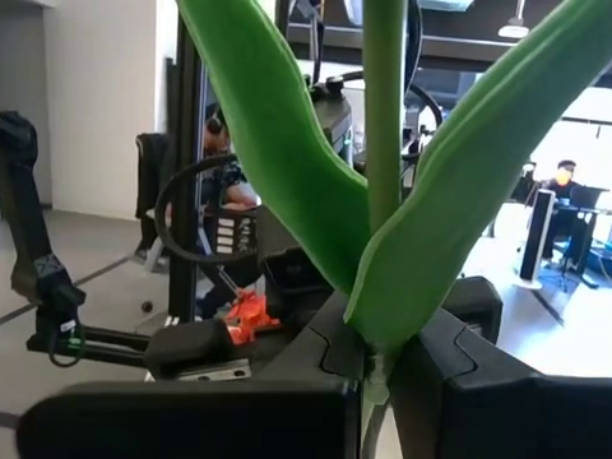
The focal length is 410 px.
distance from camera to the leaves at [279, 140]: 0.08 m
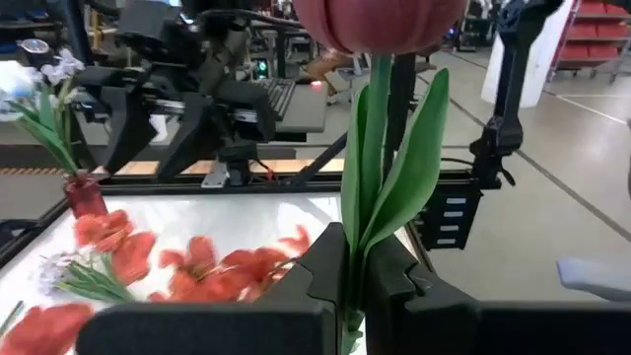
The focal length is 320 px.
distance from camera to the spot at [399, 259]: 0.08 m
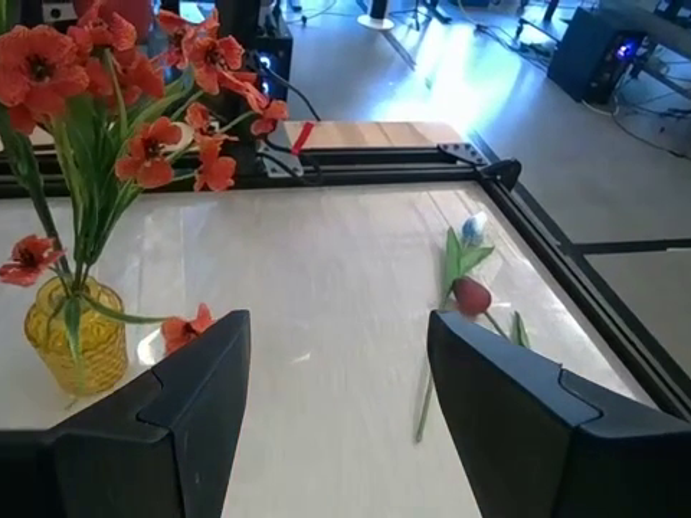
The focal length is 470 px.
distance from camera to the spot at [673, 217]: 2.47 m
